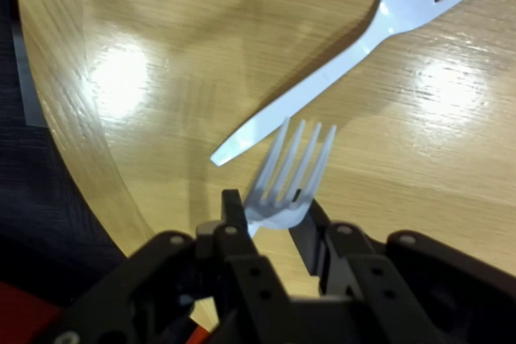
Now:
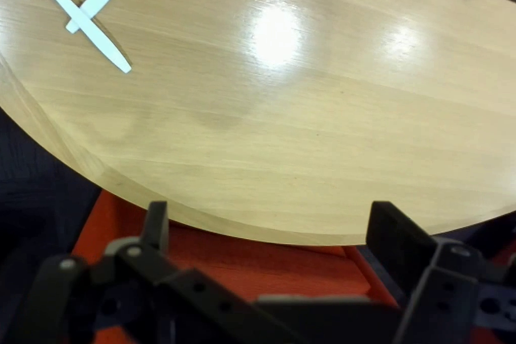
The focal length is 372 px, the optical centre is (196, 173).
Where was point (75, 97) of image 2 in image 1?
hidden
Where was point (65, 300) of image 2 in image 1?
on the gripper
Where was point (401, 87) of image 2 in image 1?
out of view
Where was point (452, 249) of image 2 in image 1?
on the gripper
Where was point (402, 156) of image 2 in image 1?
out of view
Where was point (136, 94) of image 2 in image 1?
hidden
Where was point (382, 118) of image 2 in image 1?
out of view
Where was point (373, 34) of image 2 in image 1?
out of view
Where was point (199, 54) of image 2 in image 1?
[437, 206]
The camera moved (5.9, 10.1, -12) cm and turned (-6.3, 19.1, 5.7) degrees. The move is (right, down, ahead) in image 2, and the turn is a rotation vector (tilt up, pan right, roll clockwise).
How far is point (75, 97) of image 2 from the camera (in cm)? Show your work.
Same point in image 1: hidden, so can't triangulate
Depth ≈ 36.6 cm
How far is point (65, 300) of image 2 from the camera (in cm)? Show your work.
Same point in image 1: it moves with the camera, so can't triangulate
Depth ≈ 9.3 cm
